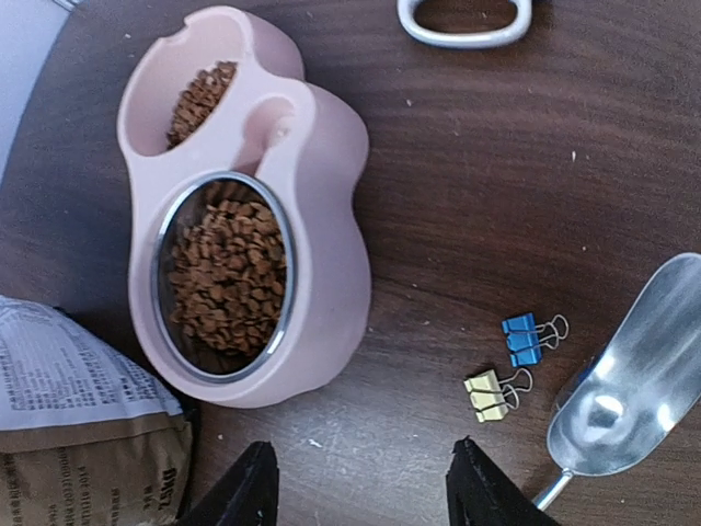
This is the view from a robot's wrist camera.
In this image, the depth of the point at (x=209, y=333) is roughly 20.8cm.
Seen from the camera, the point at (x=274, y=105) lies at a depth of 19.5cm.
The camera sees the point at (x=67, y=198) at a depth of 34.6cm.
